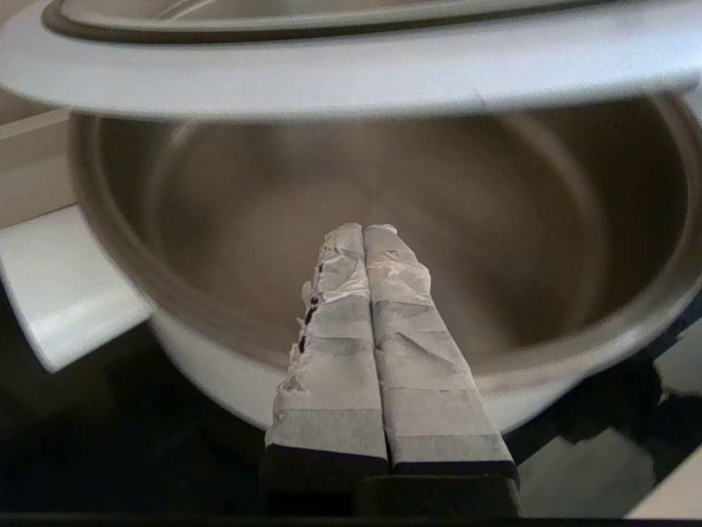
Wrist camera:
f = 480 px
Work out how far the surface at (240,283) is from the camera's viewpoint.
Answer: 11.7 inches.
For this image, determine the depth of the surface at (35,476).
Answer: 8.7 inches.
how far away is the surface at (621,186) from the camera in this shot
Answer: 11.9 inches.
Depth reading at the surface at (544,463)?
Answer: 10.9 inches.
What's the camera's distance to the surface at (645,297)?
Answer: 7.6 inches.
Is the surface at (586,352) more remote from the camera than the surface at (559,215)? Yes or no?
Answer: No.
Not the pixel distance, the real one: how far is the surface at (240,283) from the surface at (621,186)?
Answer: 9.6 inches.
